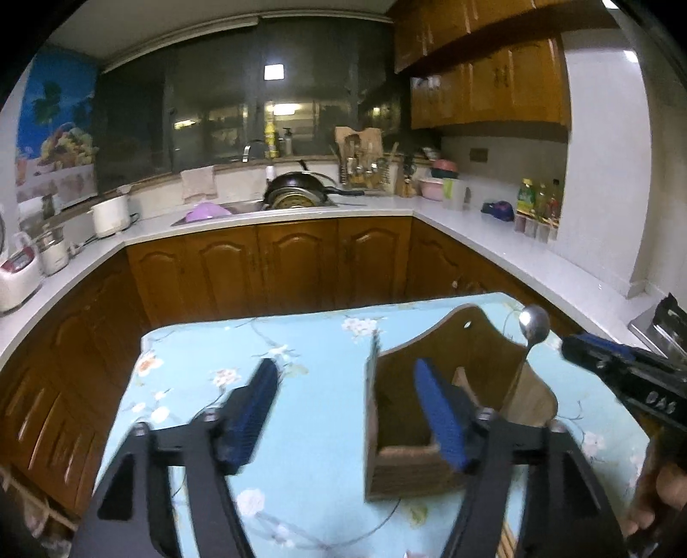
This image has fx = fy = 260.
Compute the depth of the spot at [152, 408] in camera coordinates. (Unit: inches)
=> 10.0
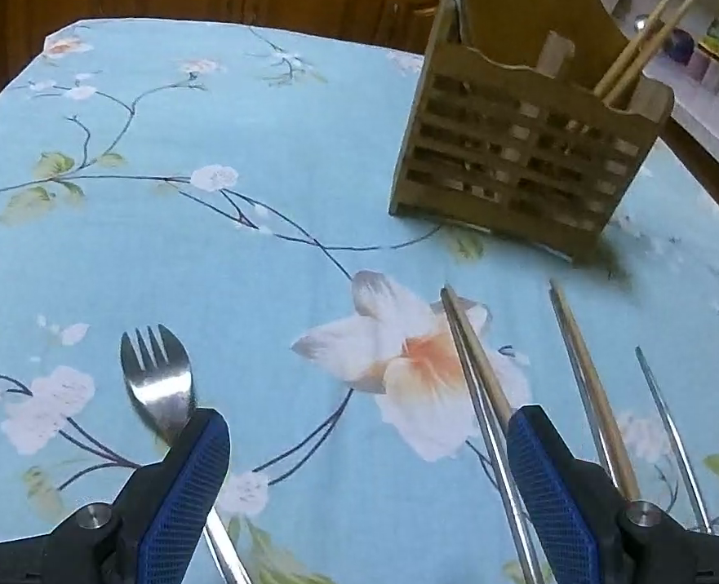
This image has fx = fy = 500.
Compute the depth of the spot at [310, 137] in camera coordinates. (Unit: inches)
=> 14.2
